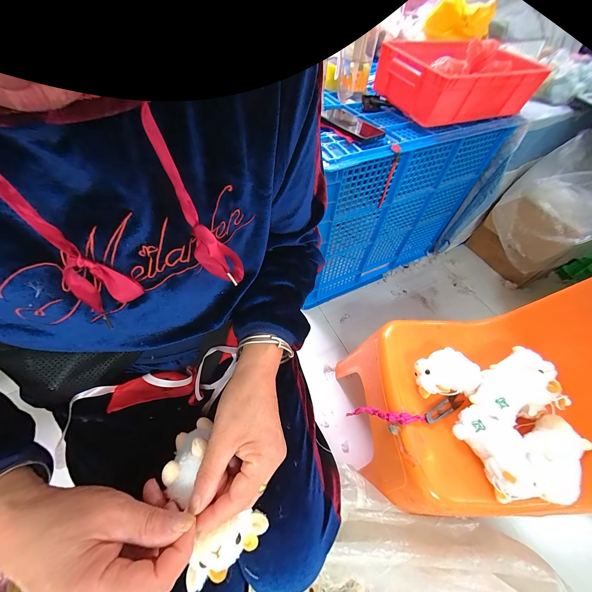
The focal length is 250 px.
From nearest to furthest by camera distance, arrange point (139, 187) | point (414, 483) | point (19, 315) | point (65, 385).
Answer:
point (139, 187), point (19, 315), point (65, 385), point (414, 483)

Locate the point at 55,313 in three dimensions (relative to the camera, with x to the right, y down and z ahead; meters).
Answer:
(-0.207, 0.015, 0.216)

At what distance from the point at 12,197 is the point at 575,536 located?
1409 millimetres

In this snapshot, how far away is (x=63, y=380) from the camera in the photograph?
0.28 m

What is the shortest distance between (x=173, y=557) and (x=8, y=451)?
0.17 meters

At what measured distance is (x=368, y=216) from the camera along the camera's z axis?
684 mm

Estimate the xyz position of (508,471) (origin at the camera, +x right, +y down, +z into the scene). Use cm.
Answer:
(30.6, 25.2, 36.1)

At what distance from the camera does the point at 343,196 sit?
593 millimetres

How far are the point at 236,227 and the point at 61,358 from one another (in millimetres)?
250

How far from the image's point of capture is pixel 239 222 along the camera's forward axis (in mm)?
255

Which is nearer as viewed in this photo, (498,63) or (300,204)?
(300,204)

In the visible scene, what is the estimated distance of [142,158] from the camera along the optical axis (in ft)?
0.59

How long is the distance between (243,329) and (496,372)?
46.1 centimetres

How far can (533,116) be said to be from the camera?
68.5 cm

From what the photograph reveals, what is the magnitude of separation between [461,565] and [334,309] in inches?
26.18

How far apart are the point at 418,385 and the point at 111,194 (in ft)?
1.67

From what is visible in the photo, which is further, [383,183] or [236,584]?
[383,183]

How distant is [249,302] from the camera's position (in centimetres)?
32.2

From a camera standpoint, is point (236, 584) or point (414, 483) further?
point (414, 483)

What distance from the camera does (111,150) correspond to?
6.60 inches

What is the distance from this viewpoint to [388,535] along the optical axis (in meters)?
0.46

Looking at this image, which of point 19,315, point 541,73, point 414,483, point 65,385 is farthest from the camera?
point 541,73

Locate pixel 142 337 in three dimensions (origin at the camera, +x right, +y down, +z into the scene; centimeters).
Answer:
(-17.5, 4.8, 28.6)
